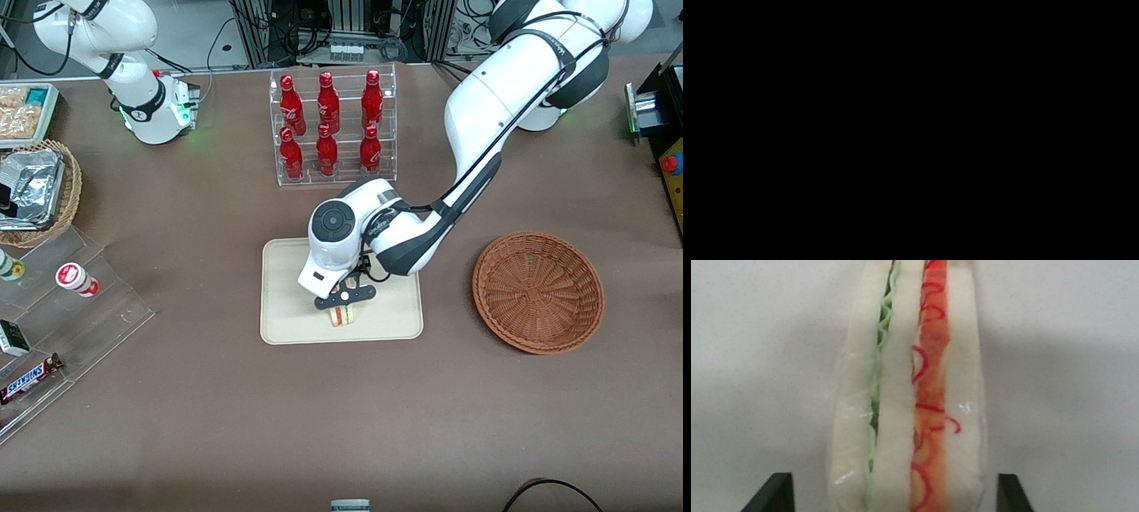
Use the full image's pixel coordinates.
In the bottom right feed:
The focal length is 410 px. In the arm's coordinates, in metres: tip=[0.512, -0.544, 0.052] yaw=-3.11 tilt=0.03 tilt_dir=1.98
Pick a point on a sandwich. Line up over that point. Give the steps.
Sandwich: at (904, 412)
Where the gripper would land: (898, 484)
Gap right in the picture ≈ 0.005 m
Gap up in the picture ≈ 0.038 m
Picture right, in the arm's axes = (cos(yaw), sin(yaw)) = (cos(-3.11), sin(-3.11)) = (-1.000, -0.032)
Picture up, in the arm's axes = (-sin(yaw), cos(yaw)) = (0.032, -1.000)
Move = gap right × picture right + gap up × picture up = 0.005 × (-1.000, -0.032) + 0.038 × (0.032, -1.000) = (-0.004, -0.038) m
Goal = tip + move = (0.512, -0.544) + (-0.004, -0.038) = (0.508, -0.582) m
Length of the move = √((-0.004)² + (-0.038)²) = 0.038 m
Lined up before the move (within 0.02 m)? 0.038 ≥ 0.02, so no
